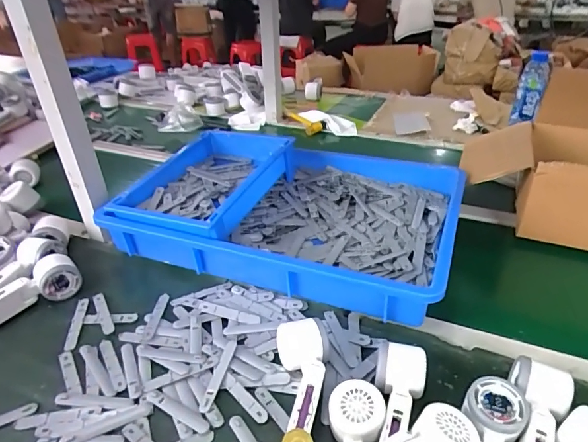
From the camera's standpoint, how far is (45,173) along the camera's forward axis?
1.15 metres

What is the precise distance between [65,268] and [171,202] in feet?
0.66

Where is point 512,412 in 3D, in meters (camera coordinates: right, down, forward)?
(0.227, 0.199, 0.437)

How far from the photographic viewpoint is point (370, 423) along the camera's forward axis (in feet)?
1.41

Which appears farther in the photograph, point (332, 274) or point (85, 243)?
point (85, 243)

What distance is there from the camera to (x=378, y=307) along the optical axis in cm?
56.8

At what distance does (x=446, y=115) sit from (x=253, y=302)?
39.76 inches

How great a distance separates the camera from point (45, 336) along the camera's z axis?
0.61 m

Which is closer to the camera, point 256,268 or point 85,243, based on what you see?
point 256,268

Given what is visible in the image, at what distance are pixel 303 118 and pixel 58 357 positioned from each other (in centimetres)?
96.7

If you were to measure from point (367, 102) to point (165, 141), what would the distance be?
0.73 metres

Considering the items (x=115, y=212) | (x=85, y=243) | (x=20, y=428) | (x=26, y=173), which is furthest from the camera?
(x=26, y=173)

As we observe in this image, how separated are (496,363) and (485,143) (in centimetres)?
60.0

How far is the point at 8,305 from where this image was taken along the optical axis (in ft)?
2.05

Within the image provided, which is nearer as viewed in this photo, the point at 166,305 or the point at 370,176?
the point at 166,305

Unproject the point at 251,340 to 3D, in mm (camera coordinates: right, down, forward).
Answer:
(-59, 166, 585)

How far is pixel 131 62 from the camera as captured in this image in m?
1.95

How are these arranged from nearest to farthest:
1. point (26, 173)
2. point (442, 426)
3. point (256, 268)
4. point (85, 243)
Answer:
1. point (442, 426)
2. point (256, 268)
3. point (85, 243)
4. point (26, 173)

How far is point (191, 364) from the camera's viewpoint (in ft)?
1.79

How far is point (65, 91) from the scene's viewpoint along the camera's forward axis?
0.71 metres

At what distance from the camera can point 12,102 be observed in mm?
1334

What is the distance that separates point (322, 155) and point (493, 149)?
1.300 ft

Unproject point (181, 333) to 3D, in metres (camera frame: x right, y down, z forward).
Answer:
(-0.160, 0.159, 0.596)
